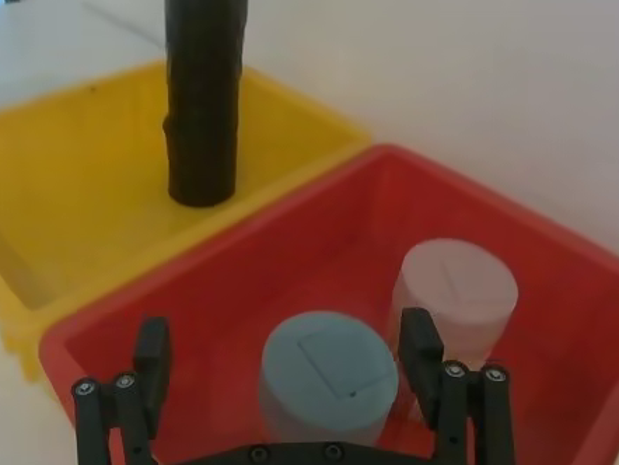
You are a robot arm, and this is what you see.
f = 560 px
the blue-capped jar at (x=328, y=377) to the spot at (x=612, y=84) dist (millimeters)	246
the spot at (x=591, y=4) z-depth (millimeters)	311
depth to the blue-capped jar at (x=328, y=377) (millimeters)	199
direct distance the spot at (x=590, y=420)–the spot at (x=196, y=130) (millimeters)	253
additional distance the spot at (x=227, y=268) beyond the spot at (x=590, y=420) (millimeters)	50
